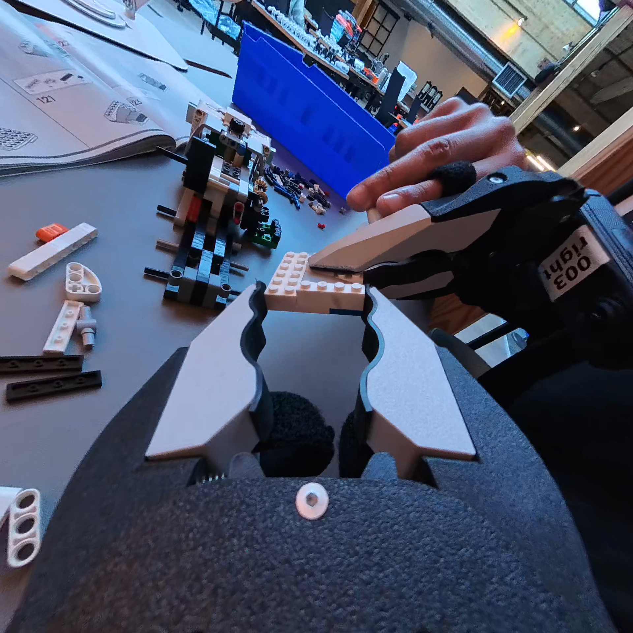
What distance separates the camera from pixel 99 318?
0.154 meters

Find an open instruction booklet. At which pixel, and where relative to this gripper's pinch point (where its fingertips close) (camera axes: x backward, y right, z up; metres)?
[68,103], offset (-0.071, -0.209, 0.165)

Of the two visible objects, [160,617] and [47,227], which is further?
[47,227]

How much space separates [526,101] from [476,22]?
1.890 meters

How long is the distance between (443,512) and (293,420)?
4.9 cm

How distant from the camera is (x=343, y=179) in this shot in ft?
1.517

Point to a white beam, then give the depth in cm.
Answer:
(51, 252), 15.4 cm

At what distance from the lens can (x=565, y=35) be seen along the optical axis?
14.876 ft

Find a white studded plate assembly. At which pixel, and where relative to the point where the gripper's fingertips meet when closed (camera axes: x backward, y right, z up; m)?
(294, 277), offset (0.015, -0.011, 0.006)

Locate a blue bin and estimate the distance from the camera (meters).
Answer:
(308, 103), 0.415 meters

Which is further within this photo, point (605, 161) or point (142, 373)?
point (605, 161)

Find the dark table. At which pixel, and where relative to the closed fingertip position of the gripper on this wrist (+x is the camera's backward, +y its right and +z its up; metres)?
[103, 205], offset (-0.048, -0.161, 0.069)

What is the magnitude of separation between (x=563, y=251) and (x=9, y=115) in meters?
0.398

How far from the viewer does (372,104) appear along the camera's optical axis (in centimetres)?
421.6

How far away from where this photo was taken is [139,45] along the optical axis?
15.32 inches

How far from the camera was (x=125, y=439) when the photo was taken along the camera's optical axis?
0.210 ft

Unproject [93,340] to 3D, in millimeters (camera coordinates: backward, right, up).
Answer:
(-141, -118, -13)

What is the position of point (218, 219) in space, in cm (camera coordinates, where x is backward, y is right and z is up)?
(-23.1, -8.5, 8.4)

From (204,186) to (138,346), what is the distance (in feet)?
0.439

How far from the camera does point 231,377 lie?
0.081 metres

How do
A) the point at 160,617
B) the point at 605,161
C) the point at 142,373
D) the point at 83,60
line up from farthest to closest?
the point at 605,161, the point at 83,60, the point at 142,373, the point at 160,617

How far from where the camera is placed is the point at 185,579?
0.041 meters
